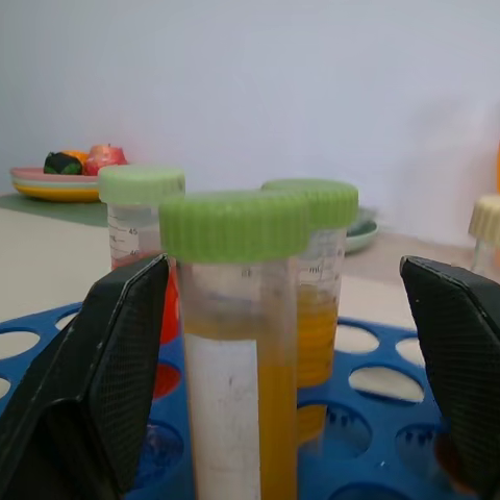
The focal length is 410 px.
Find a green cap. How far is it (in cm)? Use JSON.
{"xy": [226, 226], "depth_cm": 7.1}
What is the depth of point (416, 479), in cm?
11.2
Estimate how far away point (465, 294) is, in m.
0.074
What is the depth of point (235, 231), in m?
0.071
